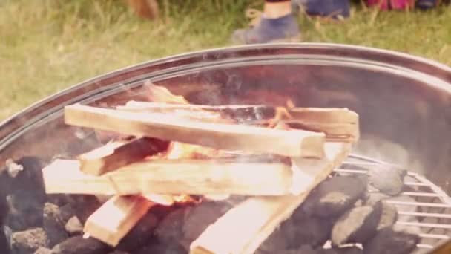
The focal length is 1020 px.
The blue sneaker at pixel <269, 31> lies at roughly 3.31 metres from the camera.
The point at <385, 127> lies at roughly 2.22 metres from the camera.
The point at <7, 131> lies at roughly 2.19 metres from the camera.
